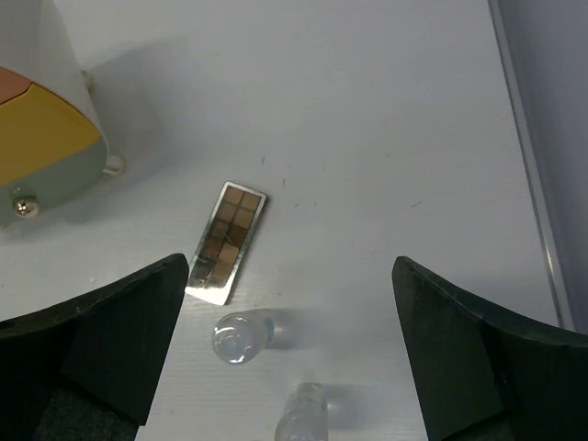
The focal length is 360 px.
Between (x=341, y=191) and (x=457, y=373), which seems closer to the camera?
(x=457, y=373)

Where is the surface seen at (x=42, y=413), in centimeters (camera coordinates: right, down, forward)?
(-5.1, 3.8, 7.0)

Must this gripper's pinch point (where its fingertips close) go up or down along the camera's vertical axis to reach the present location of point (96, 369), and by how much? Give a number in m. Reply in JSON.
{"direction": "down", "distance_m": 0.018}

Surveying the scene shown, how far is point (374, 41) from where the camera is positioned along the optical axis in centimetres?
43.7

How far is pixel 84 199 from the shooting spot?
42.1 cm

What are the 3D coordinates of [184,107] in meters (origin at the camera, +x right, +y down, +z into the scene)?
(-0.143, -0.135, 0.436)

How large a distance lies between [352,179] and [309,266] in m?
0.108

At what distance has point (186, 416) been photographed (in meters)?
0.365

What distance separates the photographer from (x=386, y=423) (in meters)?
0.351

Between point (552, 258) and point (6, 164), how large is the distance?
1.732 feet

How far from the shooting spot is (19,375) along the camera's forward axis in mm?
63

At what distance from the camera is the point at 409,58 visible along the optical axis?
0.429 metres

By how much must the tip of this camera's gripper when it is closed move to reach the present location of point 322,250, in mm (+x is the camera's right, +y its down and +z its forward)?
(28, 16, 240)

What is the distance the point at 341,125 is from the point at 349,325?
0.223m

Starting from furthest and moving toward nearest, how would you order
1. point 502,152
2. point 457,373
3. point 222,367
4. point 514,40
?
point 514,40
point 502,152
point 222,367
point 457,373

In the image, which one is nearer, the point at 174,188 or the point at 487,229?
the point at 487,229

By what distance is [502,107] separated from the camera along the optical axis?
409mm

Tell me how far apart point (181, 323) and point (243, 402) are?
0.342 ft

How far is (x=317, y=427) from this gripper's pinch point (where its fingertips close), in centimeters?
19.4

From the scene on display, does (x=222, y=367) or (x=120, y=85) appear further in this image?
(x=120, y=85)

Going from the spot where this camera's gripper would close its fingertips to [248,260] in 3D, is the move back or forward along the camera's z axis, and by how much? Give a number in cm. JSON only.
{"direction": "forward", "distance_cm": 24.3}

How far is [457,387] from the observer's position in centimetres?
8.8

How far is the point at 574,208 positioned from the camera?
0.377m

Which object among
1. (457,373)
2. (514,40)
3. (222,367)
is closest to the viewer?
(457,373)

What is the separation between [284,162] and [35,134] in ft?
0.761

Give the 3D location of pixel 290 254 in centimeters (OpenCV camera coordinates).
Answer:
(-1.2, 3.9, 39.1)

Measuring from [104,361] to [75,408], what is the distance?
12mm
